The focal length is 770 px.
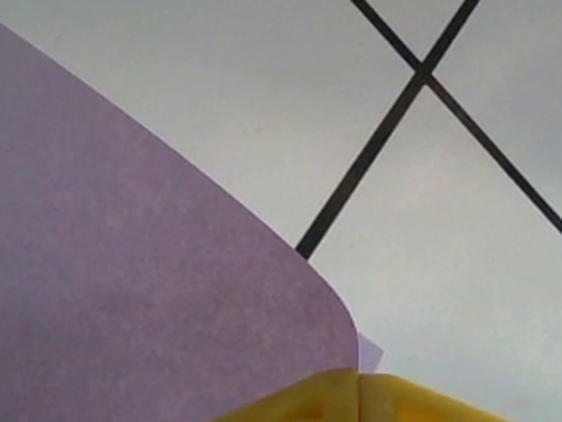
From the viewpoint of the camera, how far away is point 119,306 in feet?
0.464

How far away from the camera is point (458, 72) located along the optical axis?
0.202 m

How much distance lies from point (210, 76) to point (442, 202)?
6.7cm

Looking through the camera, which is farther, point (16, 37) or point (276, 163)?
point (276, 163)

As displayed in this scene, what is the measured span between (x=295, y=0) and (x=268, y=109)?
30 millimetres

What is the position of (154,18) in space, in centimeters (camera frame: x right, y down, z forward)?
(-2.6, -4.0, 15.9)

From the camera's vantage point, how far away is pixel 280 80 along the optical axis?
17.2 centimetres

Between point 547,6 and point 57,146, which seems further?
point 547,6

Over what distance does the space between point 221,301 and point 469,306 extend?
2.75 inches

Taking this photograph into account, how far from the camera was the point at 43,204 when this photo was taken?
0.140 metres

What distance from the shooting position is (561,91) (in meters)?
0.224

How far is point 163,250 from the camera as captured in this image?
0.480 feet

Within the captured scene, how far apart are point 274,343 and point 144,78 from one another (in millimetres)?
58

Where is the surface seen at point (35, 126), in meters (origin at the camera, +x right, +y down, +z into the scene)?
(-0.044, -0.015, 0.142)

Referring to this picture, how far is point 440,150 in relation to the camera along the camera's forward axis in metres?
0.193

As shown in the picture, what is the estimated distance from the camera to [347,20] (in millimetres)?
186

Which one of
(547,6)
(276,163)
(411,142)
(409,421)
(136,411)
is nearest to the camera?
(409,421)

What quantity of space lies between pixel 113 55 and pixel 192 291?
0.049 meters

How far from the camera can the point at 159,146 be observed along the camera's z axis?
0.503ft

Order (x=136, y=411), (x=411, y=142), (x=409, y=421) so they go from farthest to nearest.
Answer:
1. (x=411, y=142)
2. (x=136, y=411)
3. (x=409, y=421)

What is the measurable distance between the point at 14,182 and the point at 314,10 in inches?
3.23

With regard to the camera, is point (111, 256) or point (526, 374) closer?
point (111, 256)

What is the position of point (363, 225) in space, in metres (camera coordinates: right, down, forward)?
(0.019, 0.003, 0.175)
